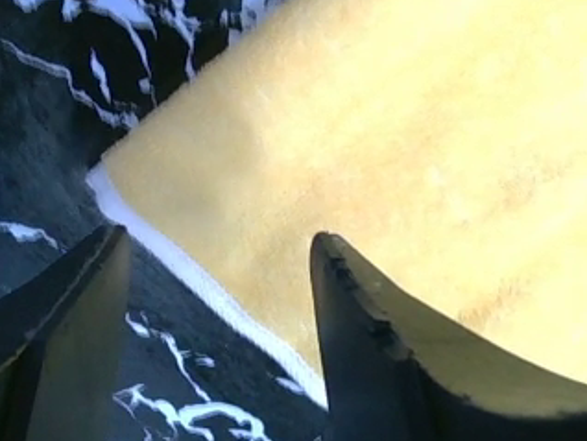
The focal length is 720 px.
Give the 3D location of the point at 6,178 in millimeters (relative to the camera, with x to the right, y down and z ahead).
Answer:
(-75, -11, 182)

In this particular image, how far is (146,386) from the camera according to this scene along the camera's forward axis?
0.22 metres

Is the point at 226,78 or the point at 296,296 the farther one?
the point at 296,296

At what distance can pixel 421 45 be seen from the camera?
6.81 inches

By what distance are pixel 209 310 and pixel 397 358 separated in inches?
5.18

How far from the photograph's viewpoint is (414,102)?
0.590 ft

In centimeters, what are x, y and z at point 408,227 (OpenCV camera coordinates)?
(3.0, 0.2, 19.5)

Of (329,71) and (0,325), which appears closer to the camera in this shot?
(0,325)

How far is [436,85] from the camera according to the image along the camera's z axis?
179 mm

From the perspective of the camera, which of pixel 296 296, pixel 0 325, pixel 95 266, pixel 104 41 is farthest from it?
pixel 296 296

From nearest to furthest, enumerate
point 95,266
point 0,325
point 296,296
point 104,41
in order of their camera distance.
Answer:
point 0,325
point 95,266
point 104,41
point 296,296

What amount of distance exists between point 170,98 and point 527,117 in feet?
0.29

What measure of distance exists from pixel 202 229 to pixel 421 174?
0.06 meters

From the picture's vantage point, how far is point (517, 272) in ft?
0.68

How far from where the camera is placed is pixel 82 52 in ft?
0.56

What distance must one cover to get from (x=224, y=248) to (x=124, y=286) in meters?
0.04

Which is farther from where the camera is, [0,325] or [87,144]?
[87,144]

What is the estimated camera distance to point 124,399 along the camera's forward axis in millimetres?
221

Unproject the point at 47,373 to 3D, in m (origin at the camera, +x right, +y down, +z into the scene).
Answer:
(-0.030, 0.019, 0.087)

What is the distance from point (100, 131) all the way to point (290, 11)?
0.06 metres

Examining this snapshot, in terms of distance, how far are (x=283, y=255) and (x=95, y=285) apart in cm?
8.5

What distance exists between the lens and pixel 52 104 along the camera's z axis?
0.575 ft

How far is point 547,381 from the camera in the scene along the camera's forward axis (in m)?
0.08
